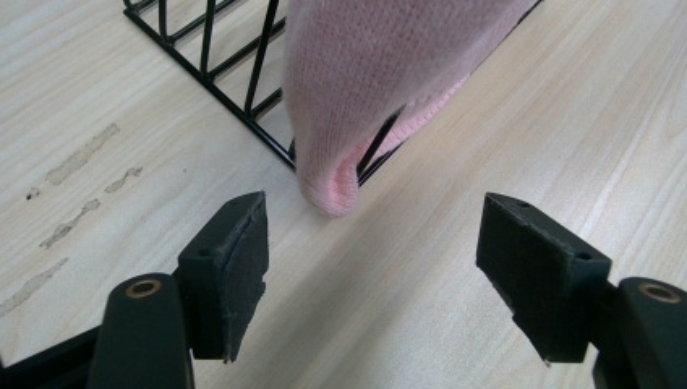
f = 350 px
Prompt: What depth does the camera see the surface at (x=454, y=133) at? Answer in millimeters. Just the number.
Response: 185

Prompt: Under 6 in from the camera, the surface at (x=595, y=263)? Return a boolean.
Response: true

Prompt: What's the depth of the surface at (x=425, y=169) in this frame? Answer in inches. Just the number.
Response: 7.0

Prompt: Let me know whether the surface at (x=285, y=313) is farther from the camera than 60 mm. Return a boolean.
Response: true

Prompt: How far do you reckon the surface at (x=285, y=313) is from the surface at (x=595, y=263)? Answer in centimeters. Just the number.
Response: 11.8

